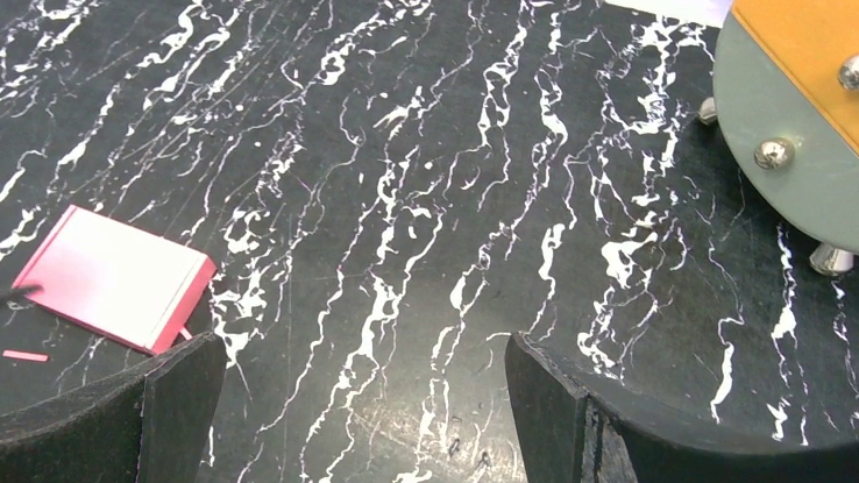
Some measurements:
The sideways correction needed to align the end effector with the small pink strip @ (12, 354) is 27.8 centimeters to the left.
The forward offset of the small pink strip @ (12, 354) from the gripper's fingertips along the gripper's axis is 12.5 centimeters.
